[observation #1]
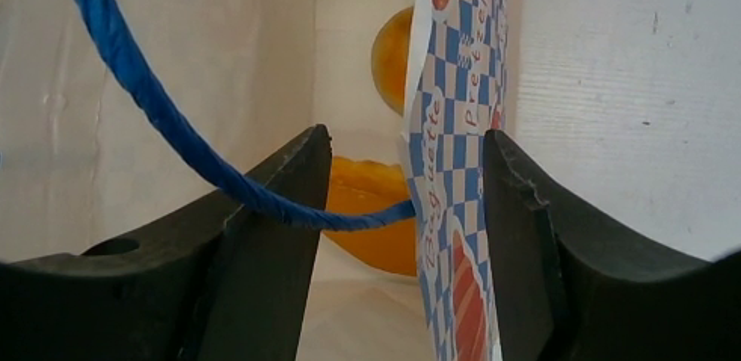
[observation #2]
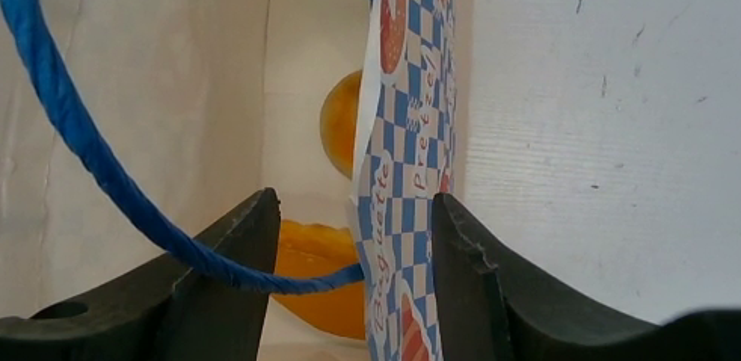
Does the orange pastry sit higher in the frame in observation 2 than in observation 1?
no

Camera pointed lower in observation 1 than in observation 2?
yes

